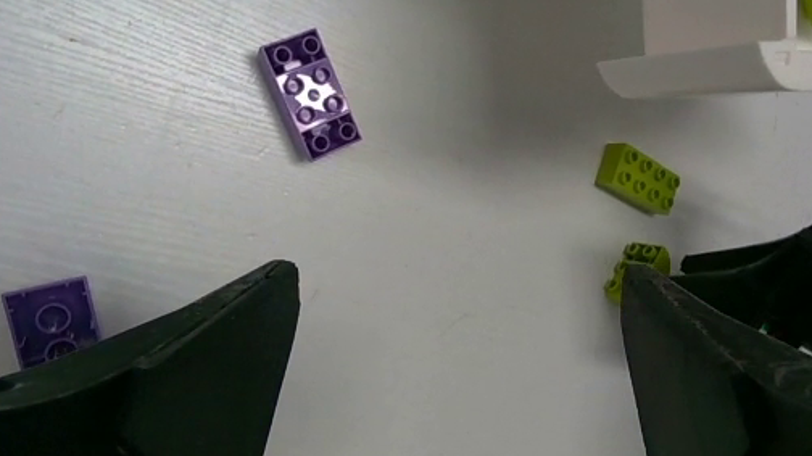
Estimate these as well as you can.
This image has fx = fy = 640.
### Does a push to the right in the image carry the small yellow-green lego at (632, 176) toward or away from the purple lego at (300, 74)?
away from

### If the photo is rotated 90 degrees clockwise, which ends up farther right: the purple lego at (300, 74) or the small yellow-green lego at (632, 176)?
the purple lego

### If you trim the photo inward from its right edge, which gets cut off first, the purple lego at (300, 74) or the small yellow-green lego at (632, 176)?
the small yellow-green lego

